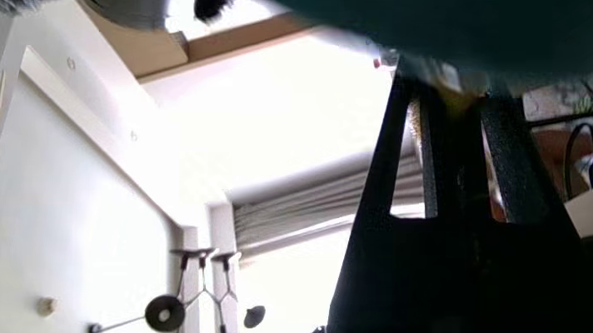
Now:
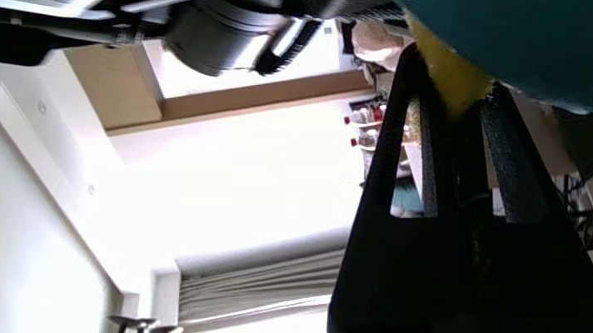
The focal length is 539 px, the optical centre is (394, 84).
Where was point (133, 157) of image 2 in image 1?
[167, 101]
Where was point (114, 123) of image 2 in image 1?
[144, 70]
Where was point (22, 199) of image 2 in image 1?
[69, 152]
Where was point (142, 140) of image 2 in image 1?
[173, 83]
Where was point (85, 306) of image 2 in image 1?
[149, 242]
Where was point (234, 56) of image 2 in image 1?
[166, 2]
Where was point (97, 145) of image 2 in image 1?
[131, 93]
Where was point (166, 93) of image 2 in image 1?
[187, 35]
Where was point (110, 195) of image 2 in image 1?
[152, 139]
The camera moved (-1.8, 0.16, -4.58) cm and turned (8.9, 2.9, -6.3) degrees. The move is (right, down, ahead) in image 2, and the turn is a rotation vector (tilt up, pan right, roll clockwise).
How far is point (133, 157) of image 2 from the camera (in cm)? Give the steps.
Match in image 1: (167, 101)
Lens distortion: small
Corrected for the turn = (167, 101) rotated by (-8.9, -2.9, 6.3) degrees = (126, 159)
Parallax in x = 126 − 133 = -7 px, too small to triangulate
Estimated depth ≈ 369.7 cm
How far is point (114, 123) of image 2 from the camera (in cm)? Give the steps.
Match in image 1: (144, 70)
Lens distortion: small
Corrected for the turn = (144, 70) rotated by (-8.9, -2.9, 6.3) degrees = (107, 125)
Parallax in x = 107 − 114 = -7 px, too small to triangulate
Estimated depth ≈ 356.0 cm
